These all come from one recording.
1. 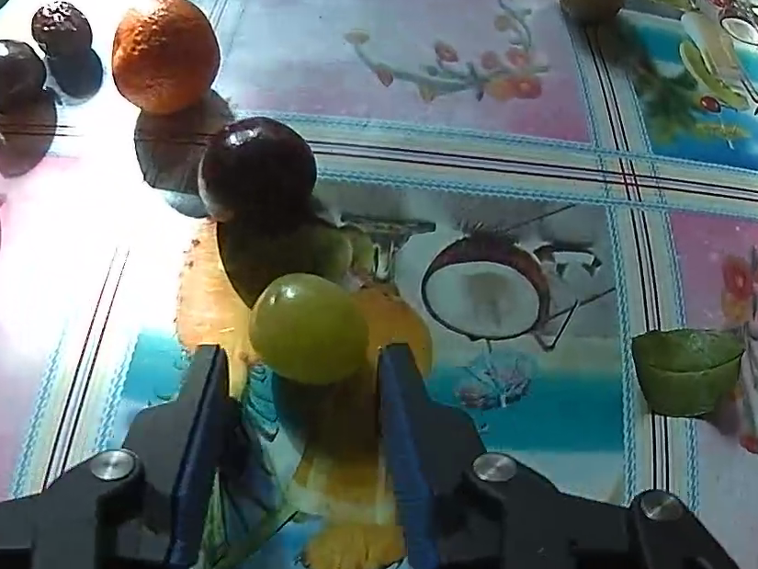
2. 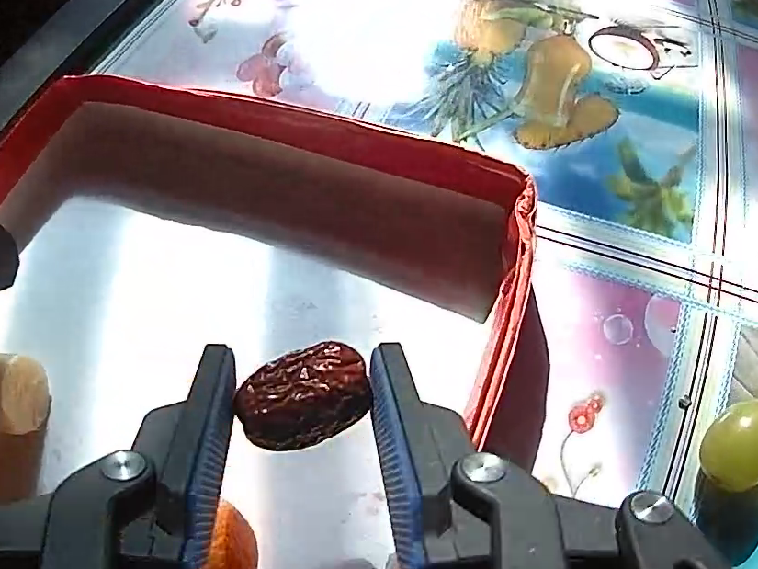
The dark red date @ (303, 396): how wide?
2.8 cm.

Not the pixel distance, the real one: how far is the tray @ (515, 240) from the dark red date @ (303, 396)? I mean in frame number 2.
7.3 cm.

